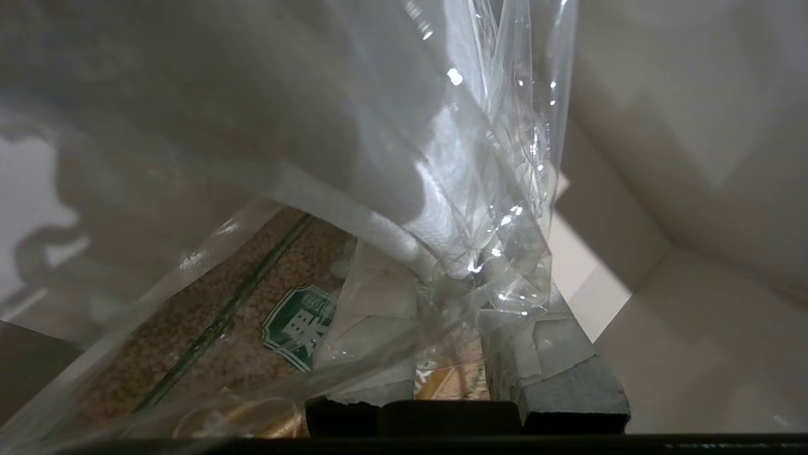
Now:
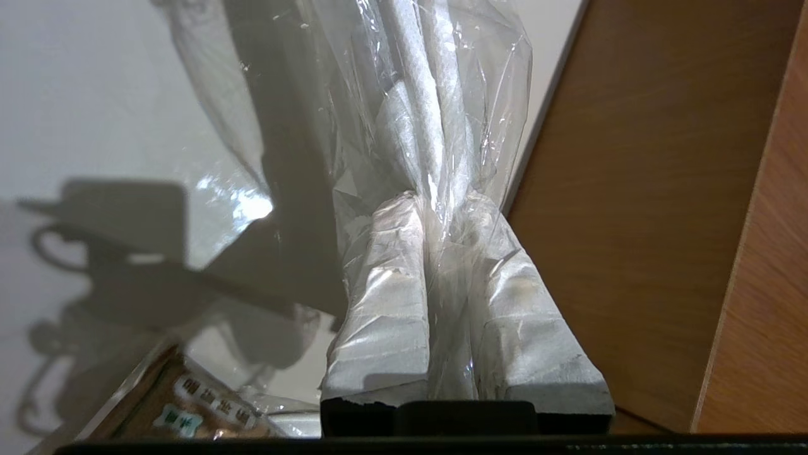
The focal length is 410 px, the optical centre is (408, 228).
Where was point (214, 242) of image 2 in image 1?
out of view
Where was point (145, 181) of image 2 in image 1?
out of view
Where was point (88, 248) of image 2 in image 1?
out of view
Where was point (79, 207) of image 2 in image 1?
out of view
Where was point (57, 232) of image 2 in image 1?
out of view
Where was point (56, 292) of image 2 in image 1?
out of view
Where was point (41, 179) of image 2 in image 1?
out of view
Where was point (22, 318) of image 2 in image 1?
out of view
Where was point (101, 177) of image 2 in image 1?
out of view
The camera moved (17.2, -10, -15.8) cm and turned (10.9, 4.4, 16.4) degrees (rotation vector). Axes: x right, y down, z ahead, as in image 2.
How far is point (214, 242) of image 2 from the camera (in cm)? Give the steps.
Same point in image 1: out of view, so can't triangulate
Depth by eye: about 39.8 cm
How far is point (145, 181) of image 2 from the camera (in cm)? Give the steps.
Same point in image 1: out of view, so can't triangulate
Depth by eye: about 36.1 cm
